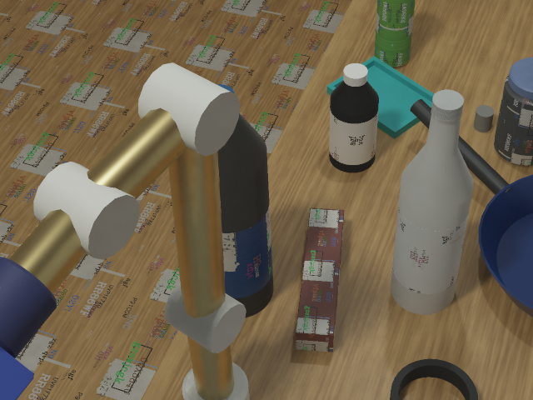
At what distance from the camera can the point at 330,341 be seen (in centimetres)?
109.2

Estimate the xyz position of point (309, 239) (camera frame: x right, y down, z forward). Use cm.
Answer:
(5.2, 4.8, 117.8)

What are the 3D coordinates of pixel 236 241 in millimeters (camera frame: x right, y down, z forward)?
(-33, 44, 1041)

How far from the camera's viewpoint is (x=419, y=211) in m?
1.016

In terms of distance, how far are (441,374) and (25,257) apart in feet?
1.786

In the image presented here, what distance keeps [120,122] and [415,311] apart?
1.304m

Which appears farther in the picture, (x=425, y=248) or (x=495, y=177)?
(x=495, y=177)

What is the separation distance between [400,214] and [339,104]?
0.227 metres

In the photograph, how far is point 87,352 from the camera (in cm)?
185.5

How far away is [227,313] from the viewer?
92.0 cm

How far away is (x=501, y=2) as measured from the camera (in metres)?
1.543

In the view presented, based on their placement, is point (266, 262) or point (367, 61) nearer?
point (266, 262)

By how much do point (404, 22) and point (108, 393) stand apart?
2.891 feet

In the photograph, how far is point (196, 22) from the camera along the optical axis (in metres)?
2.543

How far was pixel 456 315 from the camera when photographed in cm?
113.7

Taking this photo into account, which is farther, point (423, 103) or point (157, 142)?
point (423, 103)

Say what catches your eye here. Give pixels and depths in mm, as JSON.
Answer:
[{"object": "bottle", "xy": [432, 214], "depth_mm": 1011}, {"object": "cap", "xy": [483, 118], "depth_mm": 1325}]

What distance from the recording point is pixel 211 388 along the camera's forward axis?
1011 mm
